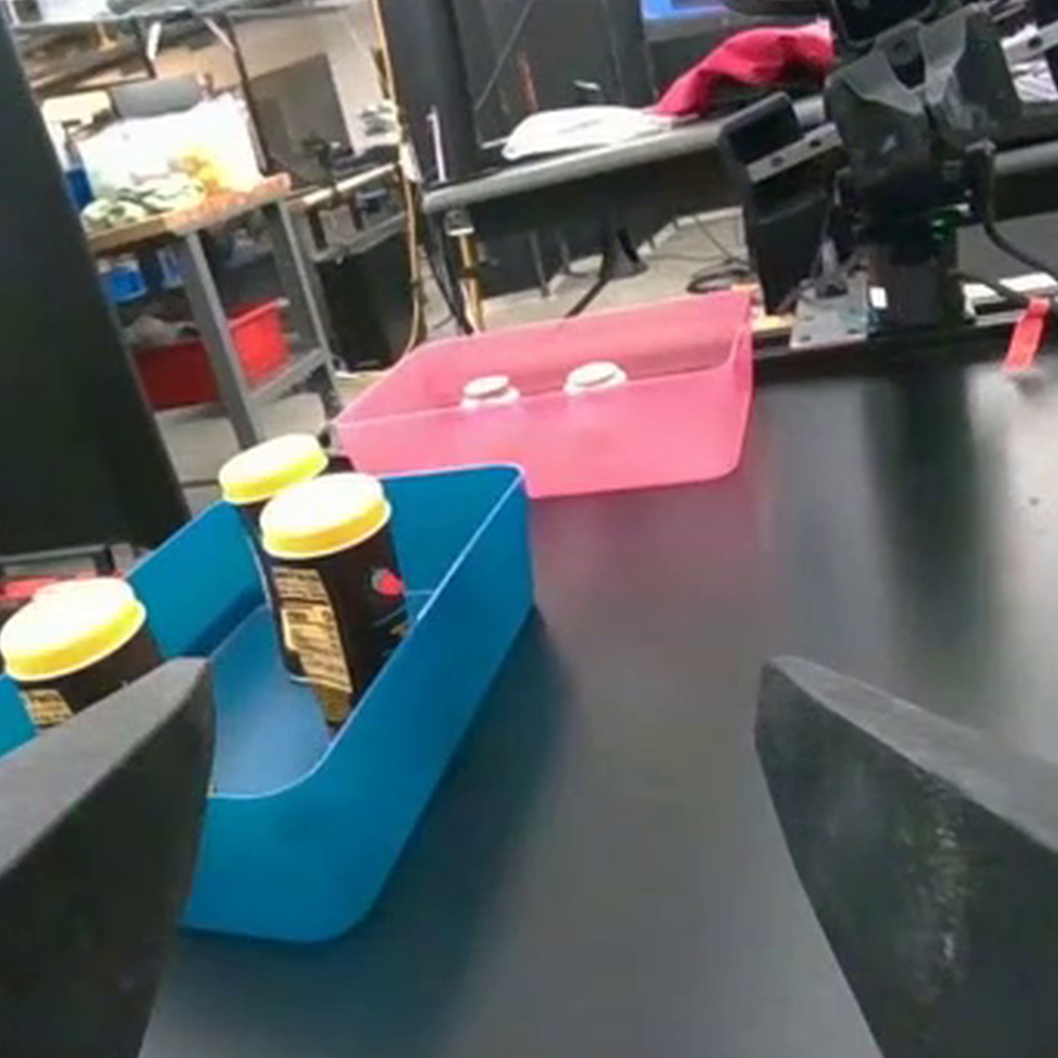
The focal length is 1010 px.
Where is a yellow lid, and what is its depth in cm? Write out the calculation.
Position in the image: (75, 623)
Opposite edges: (0, 653), (135, 599)
Apparent size = sqrt((135 - 0)^2 + (653 - 599)^2) = 145 px
Real size ≈ 4.8 cm
Distance = focal length * real size / apparent size = 1010 * 4.8 / 145 = 33.4 cm
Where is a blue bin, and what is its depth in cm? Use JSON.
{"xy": [317, 802], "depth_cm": 30.5}
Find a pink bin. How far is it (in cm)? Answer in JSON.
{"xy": [641, 434], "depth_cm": 58.3}
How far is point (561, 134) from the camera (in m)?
1.180
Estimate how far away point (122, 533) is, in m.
3.136
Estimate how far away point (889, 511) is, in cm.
49.1
